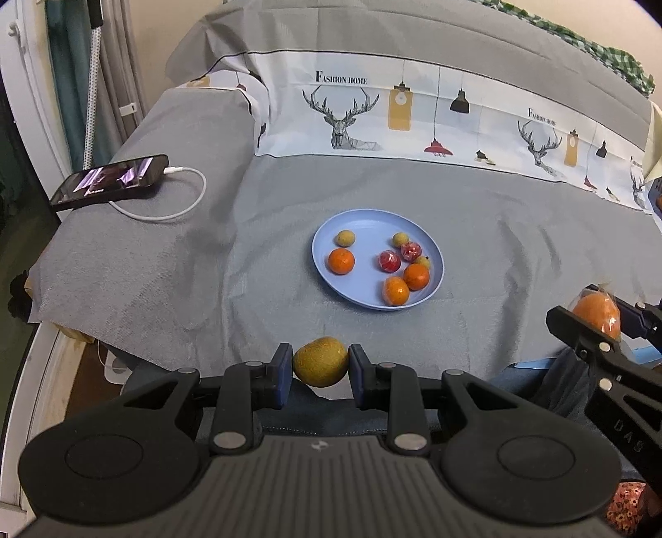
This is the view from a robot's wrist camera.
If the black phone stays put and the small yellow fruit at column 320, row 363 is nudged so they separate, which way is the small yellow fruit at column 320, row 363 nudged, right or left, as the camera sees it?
Right.
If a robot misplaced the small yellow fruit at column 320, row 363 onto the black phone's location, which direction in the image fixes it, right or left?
Right.
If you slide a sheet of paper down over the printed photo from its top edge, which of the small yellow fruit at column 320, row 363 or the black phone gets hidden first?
The black phone.
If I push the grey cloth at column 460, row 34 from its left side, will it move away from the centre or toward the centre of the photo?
Away from the centre.
